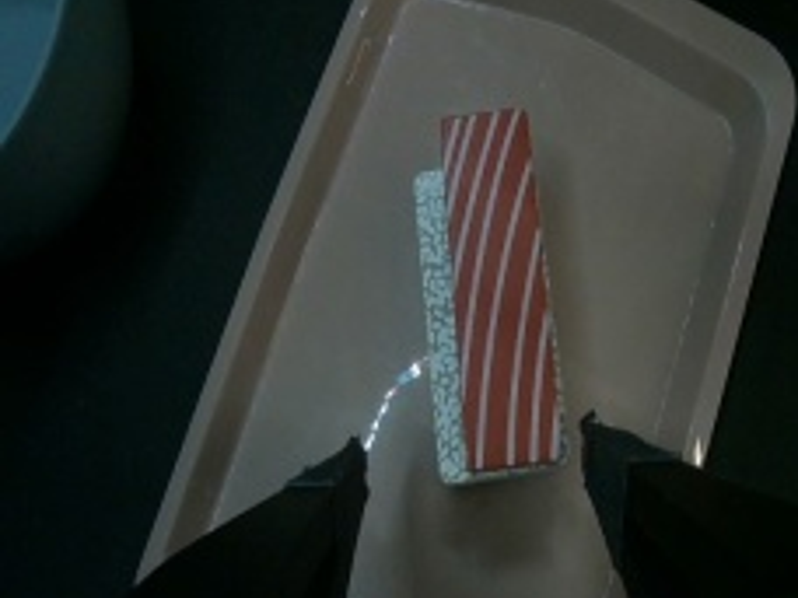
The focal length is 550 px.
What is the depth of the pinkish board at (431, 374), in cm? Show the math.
Actual size ≈ 15.9 cm
Opposite edges: (231, 314), (703, 457)
Size in the image = √((703 − 231)² + (457 − 314)²) = 493 px
Distance from the camera = focal length × actual size / size in the image = 550 × 15.9 / 493 = 17.7 cm
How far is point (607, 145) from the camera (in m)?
0.194
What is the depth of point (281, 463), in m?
0.188
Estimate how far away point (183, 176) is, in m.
0.207
